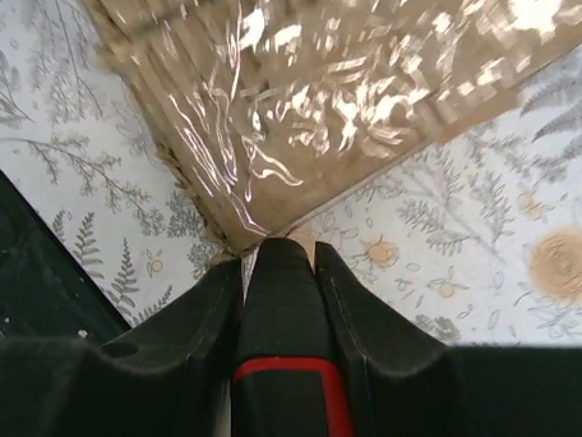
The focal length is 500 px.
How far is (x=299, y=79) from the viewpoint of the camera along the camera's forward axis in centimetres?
11.2

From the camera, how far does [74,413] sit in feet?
0.129

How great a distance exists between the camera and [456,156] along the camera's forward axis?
32.6 cm

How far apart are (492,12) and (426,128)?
0.101ft

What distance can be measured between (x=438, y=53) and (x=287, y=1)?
36 mm

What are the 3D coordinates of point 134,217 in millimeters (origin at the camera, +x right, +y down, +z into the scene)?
(-103, -1, 329)

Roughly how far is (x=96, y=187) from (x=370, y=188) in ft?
0.595

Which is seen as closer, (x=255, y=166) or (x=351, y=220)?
(x=255, y=166)

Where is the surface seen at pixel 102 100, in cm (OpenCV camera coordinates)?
(-12.7, -8.0, 33.2)

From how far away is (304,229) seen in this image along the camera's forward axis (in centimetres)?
32.7

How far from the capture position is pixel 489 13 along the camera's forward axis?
0.112 meters

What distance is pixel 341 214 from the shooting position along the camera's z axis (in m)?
0.327

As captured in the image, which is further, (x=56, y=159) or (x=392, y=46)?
(x=56, y=159)

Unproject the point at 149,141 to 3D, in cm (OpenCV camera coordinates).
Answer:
(-9.4, -5.2, 33.1)

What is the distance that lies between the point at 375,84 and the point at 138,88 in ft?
0.177

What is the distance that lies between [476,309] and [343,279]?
23.9cm

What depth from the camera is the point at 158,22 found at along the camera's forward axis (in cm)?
11.2

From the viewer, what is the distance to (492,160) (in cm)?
32.6

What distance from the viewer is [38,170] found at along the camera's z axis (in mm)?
331

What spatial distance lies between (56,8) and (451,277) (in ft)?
1.056

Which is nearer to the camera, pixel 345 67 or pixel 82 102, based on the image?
pixel 345 67
